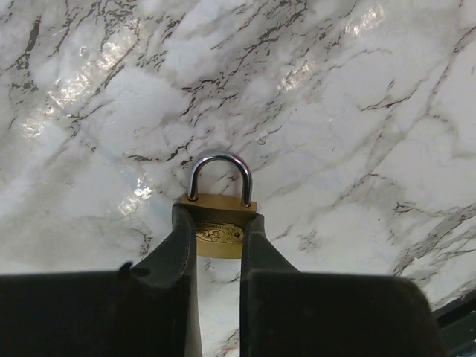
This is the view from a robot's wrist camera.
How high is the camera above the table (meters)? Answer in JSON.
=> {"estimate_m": 0.129}
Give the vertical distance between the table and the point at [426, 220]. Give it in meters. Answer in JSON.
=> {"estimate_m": 0.000}
